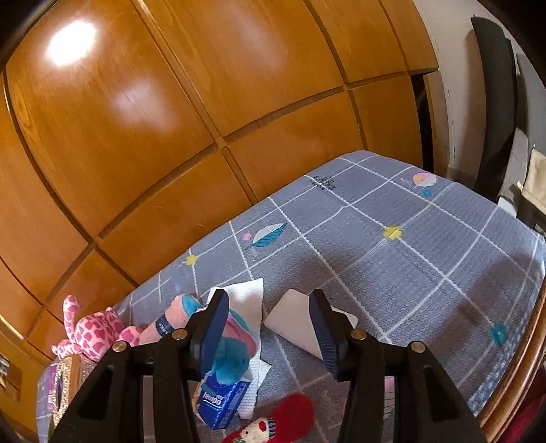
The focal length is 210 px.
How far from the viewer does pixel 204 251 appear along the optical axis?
1.396ft

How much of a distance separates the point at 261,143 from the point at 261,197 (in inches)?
5.19

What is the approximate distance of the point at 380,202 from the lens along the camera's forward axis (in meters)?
0.320

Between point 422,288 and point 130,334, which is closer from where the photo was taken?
point 422,288

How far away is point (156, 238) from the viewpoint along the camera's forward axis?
45.2cm

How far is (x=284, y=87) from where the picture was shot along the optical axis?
1.291ft

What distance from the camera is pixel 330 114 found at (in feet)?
1.527

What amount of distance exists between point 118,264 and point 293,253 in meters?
0.441

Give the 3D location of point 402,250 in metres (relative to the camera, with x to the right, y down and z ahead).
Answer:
(0.180, 0.017, 0.240)

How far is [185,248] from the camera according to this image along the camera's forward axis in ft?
1.626

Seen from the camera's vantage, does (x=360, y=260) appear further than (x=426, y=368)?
Yes

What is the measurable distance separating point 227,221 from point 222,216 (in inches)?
0.75

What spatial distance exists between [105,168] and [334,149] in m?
0.569

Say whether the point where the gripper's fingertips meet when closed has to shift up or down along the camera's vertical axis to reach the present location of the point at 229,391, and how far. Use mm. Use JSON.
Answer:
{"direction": "down", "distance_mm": 123}

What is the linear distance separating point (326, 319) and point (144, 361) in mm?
79

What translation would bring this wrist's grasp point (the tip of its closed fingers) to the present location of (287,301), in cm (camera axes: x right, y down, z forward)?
(2.3, 4.1, 11.8)

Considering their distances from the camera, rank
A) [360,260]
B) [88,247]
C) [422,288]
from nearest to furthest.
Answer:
1. [422,288]
2. [360,260]
3. [88,247]

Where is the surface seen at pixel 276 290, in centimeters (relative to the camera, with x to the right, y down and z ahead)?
(1.2, 7.4, 28.9)

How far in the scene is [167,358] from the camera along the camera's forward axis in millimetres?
60

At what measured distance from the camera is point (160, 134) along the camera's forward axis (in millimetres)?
350

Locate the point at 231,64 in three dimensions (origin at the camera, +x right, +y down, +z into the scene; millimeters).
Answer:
(-77, -368, 328)

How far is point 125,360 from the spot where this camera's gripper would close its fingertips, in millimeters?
93

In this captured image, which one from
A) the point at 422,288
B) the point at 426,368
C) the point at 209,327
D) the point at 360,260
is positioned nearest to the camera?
the point at 426,368

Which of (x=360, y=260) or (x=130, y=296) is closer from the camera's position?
(x=360, y=260)

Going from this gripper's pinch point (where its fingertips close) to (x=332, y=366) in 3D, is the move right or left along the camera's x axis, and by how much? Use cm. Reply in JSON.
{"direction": "right", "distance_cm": 2.4}

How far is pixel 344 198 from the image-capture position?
1.202 feet

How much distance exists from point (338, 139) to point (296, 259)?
1.272 ft
